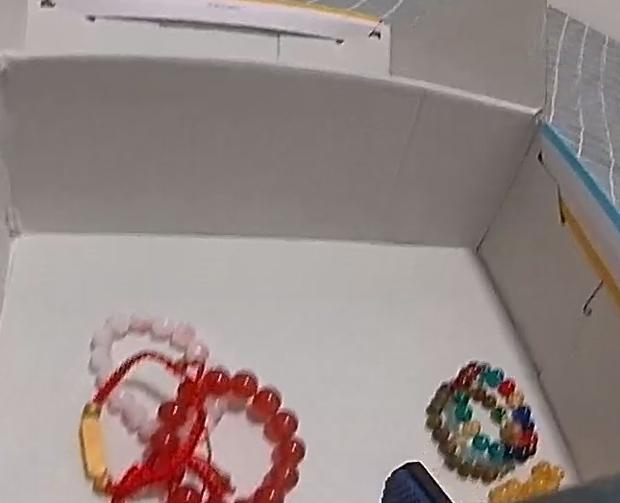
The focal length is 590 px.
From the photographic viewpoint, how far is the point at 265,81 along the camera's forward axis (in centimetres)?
30.4

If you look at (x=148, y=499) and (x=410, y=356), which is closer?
(x=148, y=499)

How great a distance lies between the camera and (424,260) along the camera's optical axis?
410mm

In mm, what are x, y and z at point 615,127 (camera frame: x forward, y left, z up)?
(860, -510, 207)

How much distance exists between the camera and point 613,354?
0.301 metres

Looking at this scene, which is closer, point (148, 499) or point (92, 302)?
point (148, 499)

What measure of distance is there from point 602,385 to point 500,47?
0.795ft

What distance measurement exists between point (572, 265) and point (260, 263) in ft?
0.637

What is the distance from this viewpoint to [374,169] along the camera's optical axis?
364 millimetres

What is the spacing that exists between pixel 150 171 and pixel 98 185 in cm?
3.1

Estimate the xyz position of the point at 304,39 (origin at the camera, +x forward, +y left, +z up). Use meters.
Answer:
(0.539, -0.003, 0.200)

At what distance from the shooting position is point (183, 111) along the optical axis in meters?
0.303

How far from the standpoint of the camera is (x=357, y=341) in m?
0.338

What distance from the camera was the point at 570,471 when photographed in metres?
0.312

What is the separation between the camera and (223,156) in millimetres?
330

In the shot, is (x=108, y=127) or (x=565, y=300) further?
(x=565, y=300)

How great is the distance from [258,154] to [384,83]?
0.275 feet
